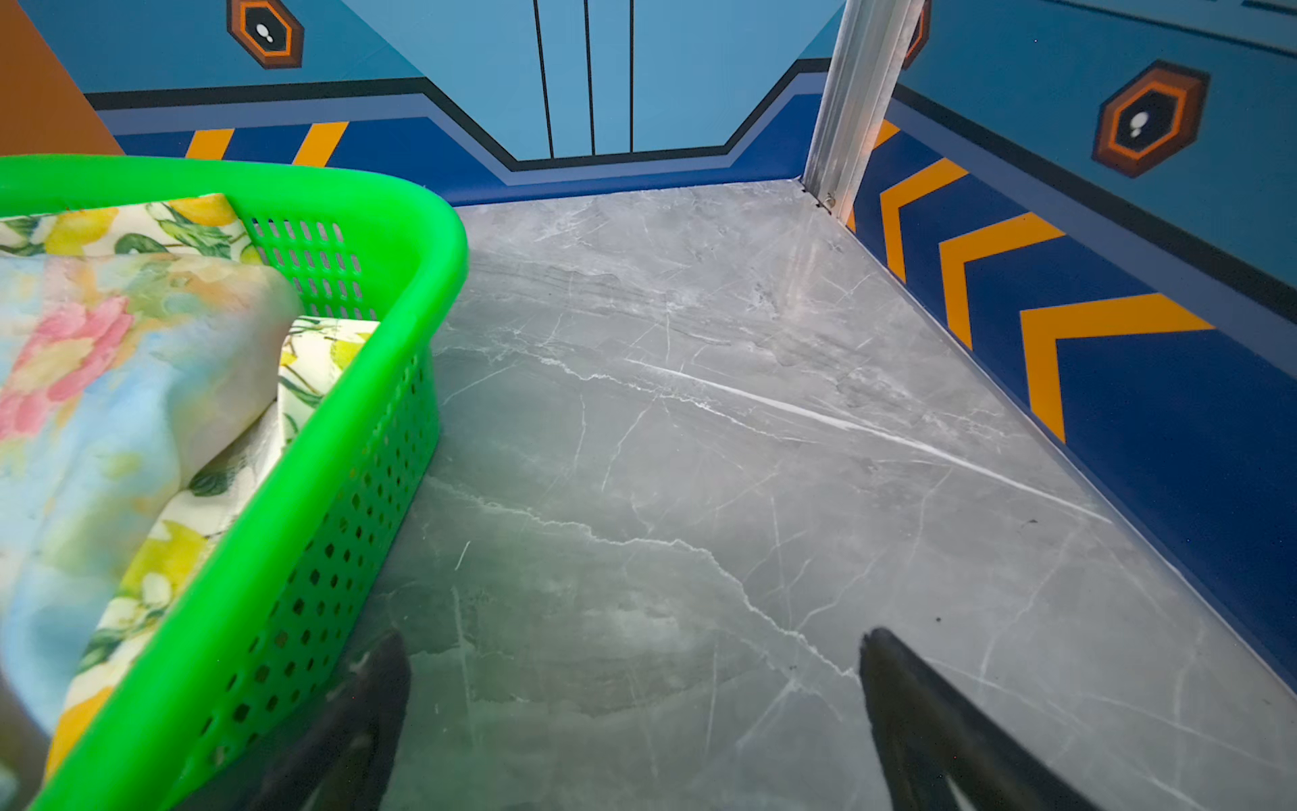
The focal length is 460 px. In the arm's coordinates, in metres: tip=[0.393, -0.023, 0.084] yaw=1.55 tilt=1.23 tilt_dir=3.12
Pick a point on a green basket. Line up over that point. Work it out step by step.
Green basket: pixel (358, 234)
Spot straight below the gripper: (628, 728)
Offset right in the picture ≈ -0.111 m
Offset up in the picture ≈ 0.147 m
Picture right, in the arm's axes = (cos(yaw), sin(yaw)) = (cos(1.55), sin(1.55)) = (0.021, 1.000)
Picture up, in the arm's axes = (-sin(yaw), cos(yaw)) = (-1.000, 0.021)
Move = offset right × picture right + offset up × picture up = -0.111 × (0.021, 1.000) + 0.147 × (-1.000, 0.021) = (-0.149, -0.108) m
Goal = tip + move = (0.393, -0.023) + (-0.149, -0.108) = (0.244, -0.131) m
Length of the move = √((-0.149)² + (-0.108)²) = 0.184 m
Lined up to begin with (within 0.02 m)? 0.184 ≥ 0.02, so no
